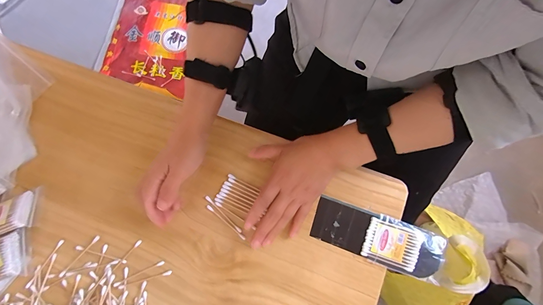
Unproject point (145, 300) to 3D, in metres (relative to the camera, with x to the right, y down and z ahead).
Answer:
(-0.169, 0.199, 0.361)

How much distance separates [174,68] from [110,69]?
0.808 ft

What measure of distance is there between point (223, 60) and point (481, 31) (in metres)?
0.250

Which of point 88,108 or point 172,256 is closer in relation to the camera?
point 172,256

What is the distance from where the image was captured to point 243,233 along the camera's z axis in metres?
0.375

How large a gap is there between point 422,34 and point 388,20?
0.032 metres

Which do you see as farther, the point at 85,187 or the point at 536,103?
the point at 85,187

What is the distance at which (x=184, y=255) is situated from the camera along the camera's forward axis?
0.374 m

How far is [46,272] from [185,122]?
295mm

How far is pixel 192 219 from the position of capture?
0.382m

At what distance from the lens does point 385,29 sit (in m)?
0.235

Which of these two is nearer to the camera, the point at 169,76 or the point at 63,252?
the point at 63,252

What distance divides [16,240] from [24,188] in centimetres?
7.7

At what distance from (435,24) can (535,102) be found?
116mm

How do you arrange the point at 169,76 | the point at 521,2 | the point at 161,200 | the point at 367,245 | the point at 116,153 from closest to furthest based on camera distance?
1. the point at 521,2
2. the point at 161,200
3. the point at 367,245
4. the point at 116,153
5. the point at 169,76

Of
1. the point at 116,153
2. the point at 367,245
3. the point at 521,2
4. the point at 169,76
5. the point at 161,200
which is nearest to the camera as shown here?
the point at 521,2

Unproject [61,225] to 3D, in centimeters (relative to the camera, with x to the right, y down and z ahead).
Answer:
(-29.3, 10.2, 37.7)

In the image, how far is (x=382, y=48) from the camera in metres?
0.244

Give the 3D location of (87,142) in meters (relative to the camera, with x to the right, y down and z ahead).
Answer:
(-0.285, -0.015, 0.418)

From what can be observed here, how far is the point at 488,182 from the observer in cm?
88.0

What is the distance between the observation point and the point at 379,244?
1.194 feet

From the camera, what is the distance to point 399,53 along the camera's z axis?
0.786 feet

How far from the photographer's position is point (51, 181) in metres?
0.402
